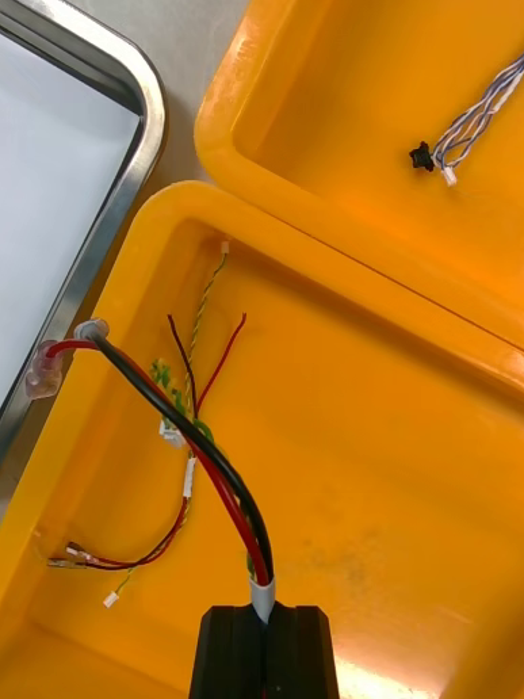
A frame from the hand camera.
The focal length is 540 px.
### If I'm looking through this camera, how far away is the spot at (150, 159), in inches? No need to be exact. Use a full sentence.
The depth of the spot at (150, 159) is 10 inches.

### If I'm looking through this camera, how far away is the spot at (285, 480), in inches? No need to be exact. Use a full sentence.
The depth of the spot at (285, 480) is 12 inches.

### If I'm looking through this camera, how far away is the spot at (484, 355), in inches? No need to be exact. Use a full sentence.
The depth of the spot at (484, 355) is 9 inches.

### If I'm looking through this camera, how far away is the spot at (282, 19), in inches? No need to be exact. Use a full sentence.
The depth of the spot at (282, 19) is 8 inches.

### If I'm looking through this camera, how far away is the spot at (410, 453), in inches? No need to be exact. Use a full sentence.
The depth of the spot at (410, 453) is 12 inches.

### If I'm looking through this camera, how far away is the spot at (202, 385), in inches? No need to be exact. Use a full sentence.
The depth of the spot at (202, 385) is 12 inches.

